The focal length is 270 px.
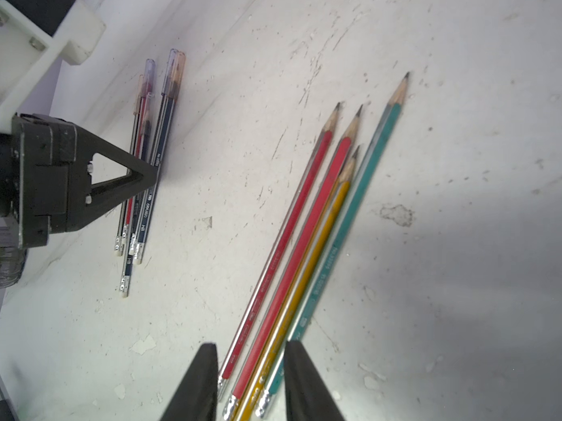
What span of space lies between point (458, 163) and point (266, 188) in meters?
0.101

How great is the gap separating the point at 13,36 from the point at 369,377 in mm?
260

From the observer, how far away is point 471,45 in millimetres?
134

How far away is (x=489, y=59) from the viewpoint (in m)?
0.130

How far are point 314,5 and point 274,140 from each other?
0.301 ft

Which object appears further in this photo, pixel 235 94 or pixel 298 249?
pixel 235 94

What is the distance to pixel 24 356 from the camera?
364 mm

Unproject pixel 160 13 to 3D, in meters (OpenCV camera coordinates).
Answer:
(-0.149, -0.228, 0.313)

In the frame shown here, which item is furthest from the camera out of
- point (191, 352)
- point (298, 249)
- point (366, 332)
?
point (191, 352)

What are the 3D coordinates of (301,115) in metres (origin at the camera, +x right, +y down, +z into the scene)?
(0.012, -0.057, 0.176)

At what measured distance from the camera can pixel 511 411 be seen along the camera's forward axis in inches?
4.27

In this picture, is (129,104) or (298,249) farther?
(129,104)

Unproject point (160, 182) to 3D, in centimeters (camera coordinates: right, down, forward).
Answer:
(-11.8, -2.5, 25.0)

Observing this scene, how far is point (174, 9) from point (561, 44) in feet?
1.085

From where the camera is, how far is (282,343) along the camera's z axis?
15.6 cm

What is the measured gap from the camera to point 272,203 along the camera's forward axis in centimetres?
17.7

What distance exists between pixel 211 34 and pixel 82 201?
0.181 metres

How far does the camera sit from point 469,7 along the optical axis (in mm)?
137

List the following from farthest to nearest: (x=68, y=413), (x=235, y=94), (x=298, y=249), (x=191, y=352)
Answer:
(x=68, y=413), (x=235, y=94), (x=191, y=352), (x=298, y=249)

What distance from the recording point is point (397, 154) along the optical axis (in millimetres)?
143

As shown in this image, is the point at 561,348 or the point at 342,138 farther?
the point at 342,138

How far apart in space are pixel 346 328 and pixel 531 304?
6.9 cm

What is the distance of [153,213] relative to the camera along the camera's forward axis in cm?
24.6
